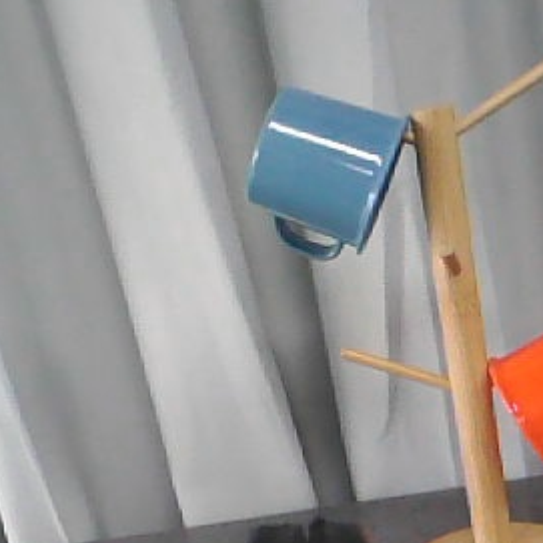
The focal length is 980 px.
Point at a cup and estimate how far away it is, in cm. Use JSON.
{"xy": [323, 161], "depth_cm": 48.0}
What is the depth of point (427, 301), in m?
0.67
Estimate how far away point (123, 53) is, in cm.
61.1
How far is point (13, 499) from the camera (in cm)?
74.6
